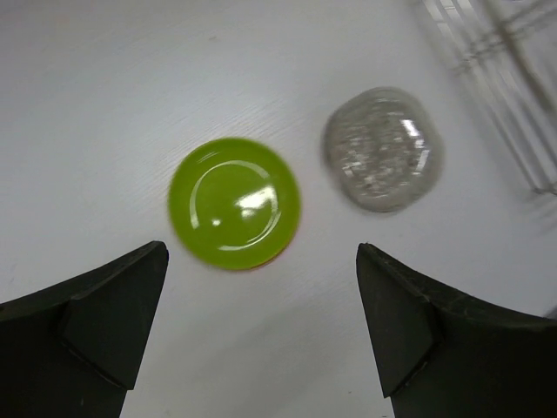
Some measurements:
How far are the gripper fingertips from the lime green plate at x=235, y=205, in millimeters? Leave out the unit.
=> 260
